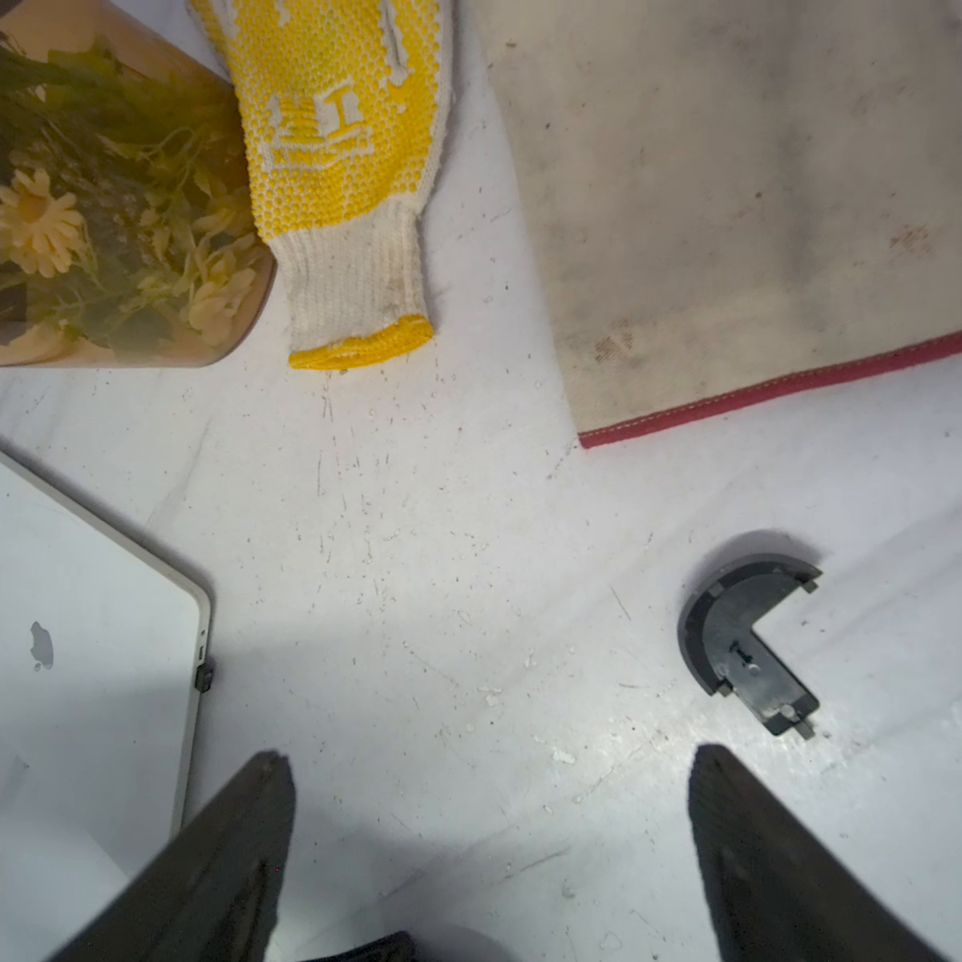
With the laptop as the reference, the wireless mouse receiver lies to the right in the picture.
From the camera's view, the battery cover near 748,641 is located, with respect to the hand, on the right.
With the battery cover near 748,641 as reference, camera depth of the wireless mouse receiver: farther.
